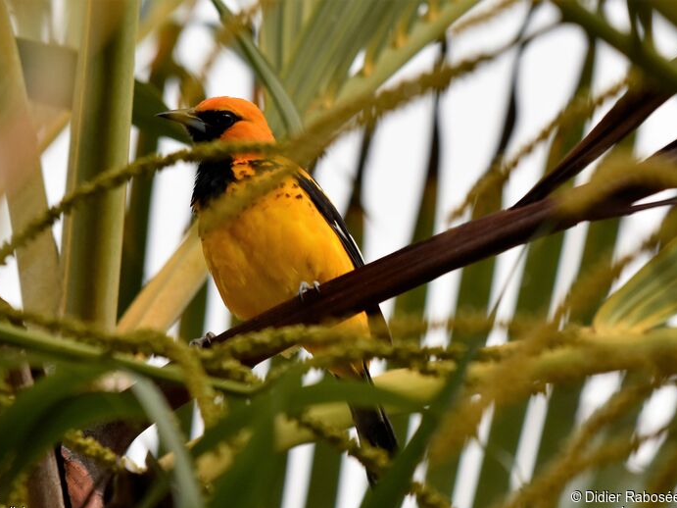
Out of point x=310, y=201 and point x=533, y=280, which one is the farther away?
Point x=310, y=201
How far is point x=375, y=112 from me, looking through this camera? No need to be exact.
40 centimetres
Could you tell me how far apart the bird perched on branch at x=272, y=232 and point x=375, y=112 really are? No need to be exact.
38 centimetres
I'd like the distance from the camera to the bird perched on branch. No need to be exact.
78 centimetres
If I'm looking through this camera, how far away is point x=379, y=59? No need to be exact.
69 centimetres
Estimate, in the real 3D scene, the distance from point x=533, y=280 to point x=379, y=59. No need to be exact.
11 centimetres
